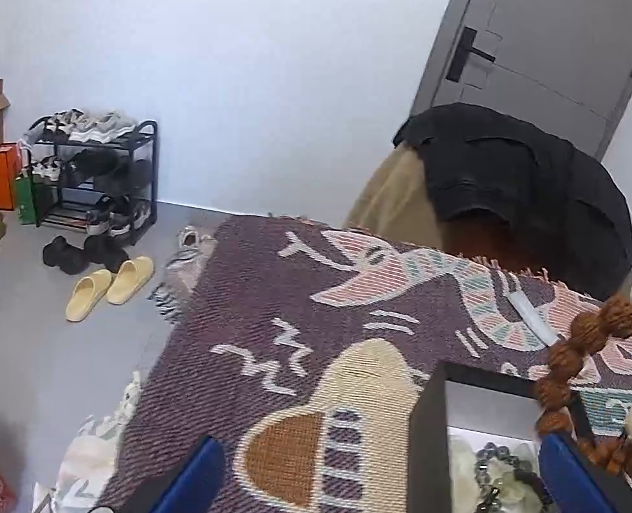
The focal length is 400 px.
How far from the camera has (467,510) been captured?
0.18 m

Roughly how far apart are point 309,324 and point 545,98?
1591mm

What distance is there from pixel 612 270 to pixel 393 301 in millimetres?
475

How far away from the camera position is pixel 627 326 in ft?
0.42

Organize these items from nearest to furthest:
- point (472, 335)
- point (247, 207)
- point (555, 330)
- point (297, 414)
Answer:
point (297, 414) → point (472, 335) → point (555, 330) → point (247, 207)

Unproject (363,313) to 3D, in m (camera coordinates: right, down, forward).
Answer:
(0.040, 0.048, 0.331)

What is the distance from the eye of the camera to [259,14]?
1.34 m

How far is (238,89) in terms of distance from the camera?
4.983 ft

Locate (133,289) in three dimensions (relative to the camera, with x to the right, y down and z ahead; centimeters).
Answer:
(-68.8, 9.9, 136.9)

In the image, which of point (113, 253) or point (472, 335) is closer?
point (472, 335)

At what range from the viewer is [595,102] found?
1313 millimetres

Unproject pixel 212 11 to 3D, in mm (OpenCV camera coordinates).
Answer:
(-456, -998, 1343)

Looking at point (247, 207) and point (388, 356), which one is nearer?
point (388, 356)

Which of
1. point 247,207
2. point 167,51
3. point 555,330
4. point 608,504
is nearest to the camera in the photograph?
point 608,504

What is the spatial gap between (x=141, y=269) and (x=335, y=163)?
898mm

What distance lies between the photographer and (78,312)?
1.22 m

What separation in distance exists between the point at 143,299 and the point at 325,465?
4.384ft

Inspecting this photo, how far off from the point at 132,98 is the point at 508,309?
1.75 metres

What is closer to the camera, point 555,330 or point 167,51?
point 555,330

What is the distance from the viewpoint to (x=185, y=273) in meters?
0.38

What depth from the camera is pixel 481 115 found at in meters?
0.59

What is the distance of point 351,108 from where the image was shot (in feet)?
5.01

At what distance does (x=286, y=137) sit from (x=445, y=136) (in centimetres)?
115.5
